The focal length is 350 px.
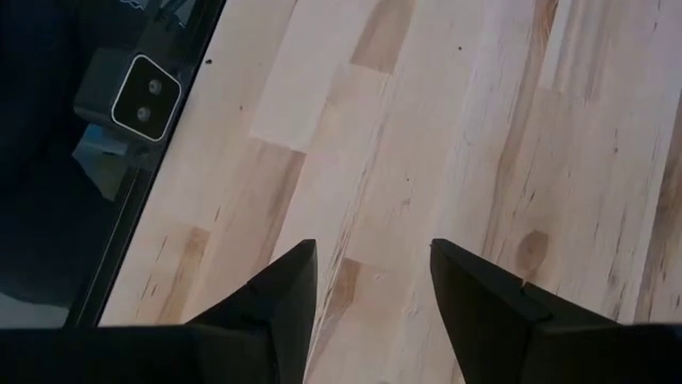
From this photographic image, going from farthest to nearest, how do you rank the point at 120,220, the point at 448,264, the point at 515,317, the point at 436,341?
the point at 120,220, the point at 436,341, the point at 448,264, the point at 515,317

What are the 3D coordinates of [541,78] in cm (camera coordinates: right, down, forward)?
(13.0, -7.6, 23.0)

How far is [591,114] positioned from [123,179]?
0.32 metres

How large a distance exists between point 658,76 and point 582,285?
0.483 ft

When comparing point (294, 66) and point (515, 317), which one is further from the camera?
point (294, 66)

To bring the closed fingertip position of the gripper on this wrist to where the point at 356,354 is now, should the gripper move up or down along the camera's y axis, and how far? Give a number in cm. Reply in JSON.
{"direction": "down", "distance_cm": 8.1}

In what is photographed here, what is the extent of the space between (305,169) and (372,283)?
0.09 meters

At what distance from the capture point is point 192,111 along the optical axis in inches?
9.47

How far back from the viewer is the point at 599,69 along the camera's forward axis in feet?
0.75

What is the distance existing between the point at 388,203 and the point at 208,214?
11.9 centimetres

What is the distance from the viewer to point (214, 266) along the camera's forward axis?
0.22 metres

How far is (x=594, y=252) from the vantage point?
0.21m

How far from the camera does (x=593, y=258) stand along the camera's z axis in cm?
21.1

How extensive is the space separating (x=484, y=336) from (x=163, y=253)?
21.6 cm

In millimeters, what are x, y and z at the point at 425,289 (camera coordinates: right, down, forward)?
(49, 60, 214)

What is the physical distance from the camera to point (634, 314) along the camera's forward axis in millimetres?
205

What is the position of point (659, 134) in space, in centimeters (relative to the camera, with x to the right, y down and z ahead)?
(20.0, -3.7, 21.9)

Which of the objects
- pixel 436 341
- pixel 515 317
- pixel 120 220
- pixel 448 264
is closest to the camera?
pixel 515 317

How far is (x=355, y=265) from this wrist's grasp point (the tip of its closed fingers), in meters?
0.11

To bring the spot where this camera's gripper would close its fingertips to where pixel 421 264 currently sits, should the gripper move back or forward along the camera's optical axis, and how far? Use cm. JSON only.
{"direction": "forward", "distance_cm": 10.8}

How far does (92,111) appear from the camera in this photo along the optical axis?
0.612 feet

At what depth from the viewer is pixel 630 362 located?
1.61 inches

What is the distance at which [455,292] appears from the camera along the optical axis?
0.09 metres

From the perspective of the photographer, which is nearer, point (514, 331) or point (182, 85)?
point (514, 331)

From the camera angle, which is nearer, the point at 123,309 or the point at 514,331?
the point at 514,331

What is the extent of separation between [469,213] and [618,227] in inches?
3.61

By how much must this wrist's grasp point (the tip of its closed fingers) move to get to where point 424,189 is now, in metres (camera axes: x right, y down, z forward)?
(0.039, -0.020, 0.114)
